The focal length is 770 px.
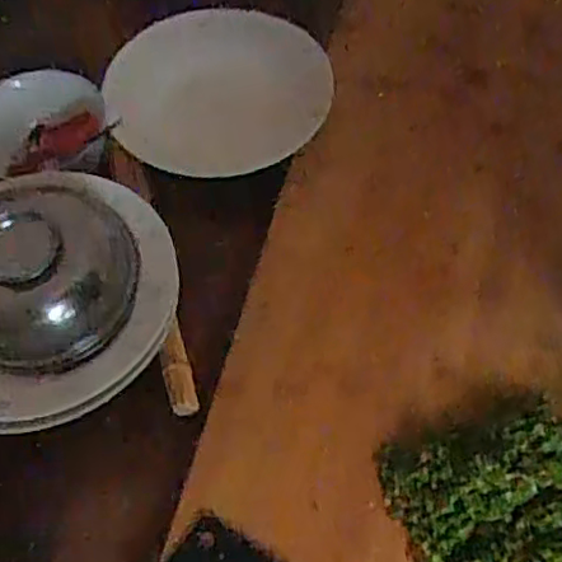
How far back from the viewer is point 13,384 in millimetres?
512

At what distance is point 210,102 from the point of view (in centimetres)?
82.3

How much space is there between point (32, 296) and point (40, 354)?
0.040 m

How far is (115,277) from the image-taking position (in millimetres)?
534

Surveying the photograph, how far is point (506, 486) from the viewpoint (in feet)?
1.579

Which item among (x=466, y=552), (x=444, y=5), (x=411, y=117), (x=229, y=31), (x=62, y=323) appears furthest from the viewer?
(x=229, y=31)

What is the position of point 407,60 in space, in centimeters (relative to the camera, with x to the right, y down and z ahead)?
(9.9, -17.2, 61.9)

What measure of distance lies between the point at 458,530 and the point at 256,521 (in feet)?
0.426

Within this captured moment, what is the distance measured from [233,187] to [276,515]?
28.3 centimetres

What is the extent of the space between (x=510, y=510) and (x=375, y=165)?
31.2 cm

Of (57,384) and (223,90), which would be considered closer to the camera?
(57,384)

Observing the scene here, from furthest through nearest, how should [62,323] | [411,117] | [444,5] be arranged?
1. [411,117]
2. [444,5]
3. [62,323]

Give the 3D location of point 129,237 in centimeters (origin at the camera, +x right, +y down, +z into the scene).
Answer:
(-10.8, -3.1, 55.0)

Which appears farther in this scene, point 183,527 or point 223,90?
point 223,90

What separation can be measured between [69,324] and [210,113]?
38.7 cm

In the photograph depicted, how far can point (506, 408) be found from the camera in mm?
557

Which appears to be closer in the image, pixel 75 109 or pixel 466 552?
pixel 466 552

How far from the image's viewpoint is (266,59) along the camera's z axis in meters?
0.794

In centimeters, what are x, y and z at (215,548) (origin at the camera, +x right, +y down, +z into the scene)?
(-4.2, 17.3, 48.9)

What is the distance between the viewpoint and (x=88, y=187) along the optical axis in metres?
0.564

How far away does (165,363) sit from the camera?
549mm

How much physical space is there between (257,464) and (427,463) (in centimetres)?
11.5

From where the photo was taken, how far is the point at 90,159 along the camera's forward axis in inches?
23.65
